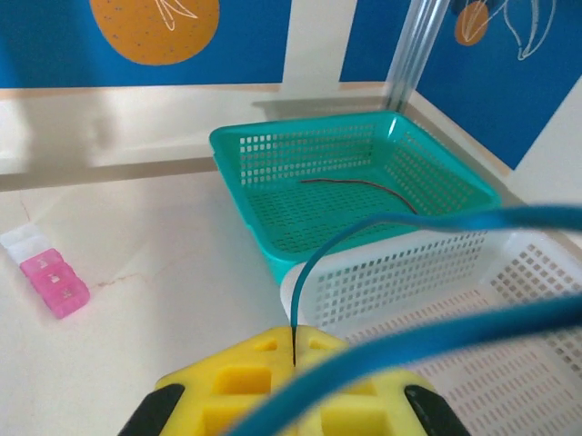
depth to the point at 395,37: 61.6 centimeters
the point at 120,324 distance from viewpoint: 39.4 centimeters
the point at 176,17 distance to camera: 48.5 centimeters
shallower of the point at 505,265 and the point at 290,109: the point at 505,265
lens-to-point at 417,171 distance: 59.9 centimeters
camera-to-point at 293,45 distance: 56.6 centimeters
